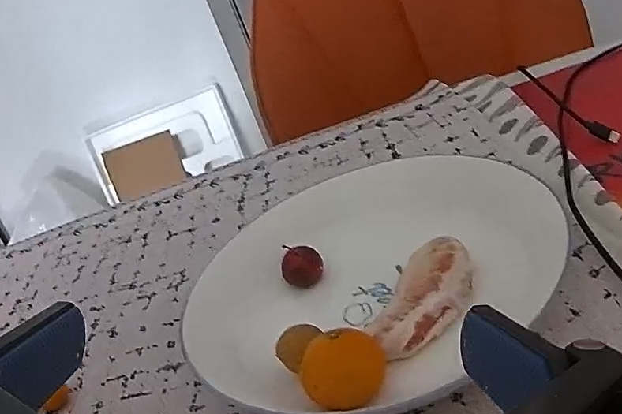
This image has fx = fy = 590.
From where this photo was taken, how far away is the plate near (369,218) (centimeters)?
36.6 centimeters
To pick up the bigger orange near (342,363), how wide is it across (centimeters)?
3.7 centimeters
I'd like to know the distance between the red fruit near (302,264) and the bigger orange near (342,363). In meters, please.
0.107 meters
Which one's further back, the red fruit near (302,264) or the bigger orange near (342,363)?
the red fruit
